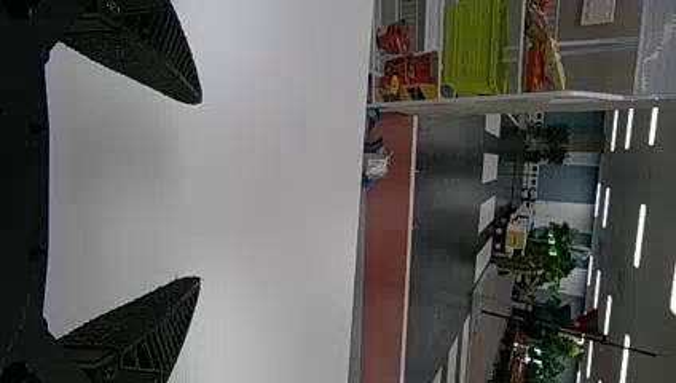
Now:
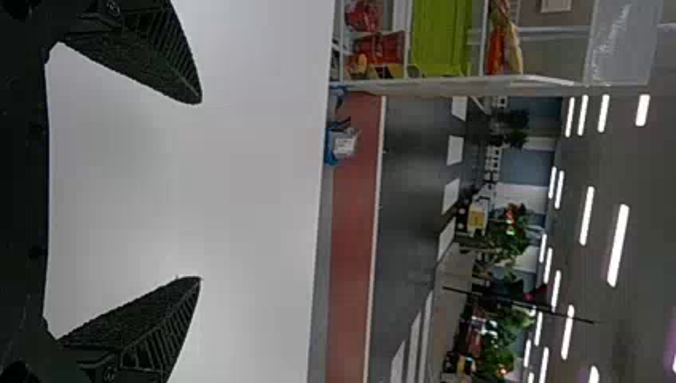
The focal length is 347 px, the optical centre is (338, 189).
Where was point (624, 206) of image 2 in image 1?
out of view
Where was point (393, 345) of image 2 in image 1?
[430, 371]
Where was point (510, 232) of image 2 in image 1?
[553, 252]
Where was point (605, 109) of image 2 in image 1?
[654, 122]
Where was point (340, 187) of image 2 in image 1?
[372, 208]
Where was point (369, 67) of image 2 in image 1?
[401, 88]
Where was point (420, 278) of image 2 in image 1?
[456, 301]
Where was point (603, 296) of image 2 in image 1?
[664, 324]
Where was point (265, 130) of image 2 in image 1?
[303, 161]
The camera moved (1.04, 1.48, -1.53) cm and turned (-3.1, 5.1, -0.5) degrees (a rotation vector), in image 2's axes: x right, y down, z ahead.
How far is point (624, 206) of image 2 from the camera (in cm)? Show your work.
In image 1: out of view, so can't triangulate
Depth ≈ 509.6 cm
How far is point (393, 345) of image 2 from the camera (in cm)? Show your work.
In image 1: (430, 371)
Lens distortion: small
Corrected for the turn = (430, 371) rotated by (3.1, -5.1, 0.5) degrees = (394, 345)
Shift in x = 394 - 393 = 1 px, too small to triangulate
Depth ≈ 431.6 cm
